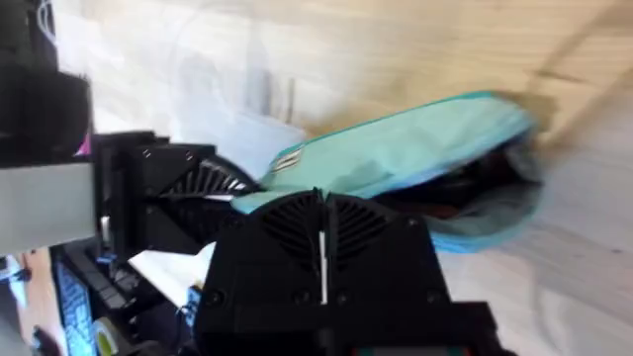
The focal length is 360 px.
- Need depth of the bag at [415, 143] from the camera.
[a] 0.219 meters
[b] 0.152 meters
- [a]
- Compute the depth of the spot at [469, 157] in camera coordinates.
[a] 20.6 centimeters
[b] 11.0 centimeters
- [a]
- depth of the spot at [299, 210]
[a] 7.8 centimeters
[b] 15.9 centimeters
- [b]
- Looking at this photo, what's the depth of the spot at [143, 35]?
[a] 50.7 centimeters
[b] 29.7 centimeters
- [a]
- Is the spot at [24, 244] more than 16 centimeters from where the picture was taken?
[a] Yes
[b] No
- [a]
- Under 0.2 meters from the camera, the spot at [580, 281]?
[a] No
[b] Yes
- [a]
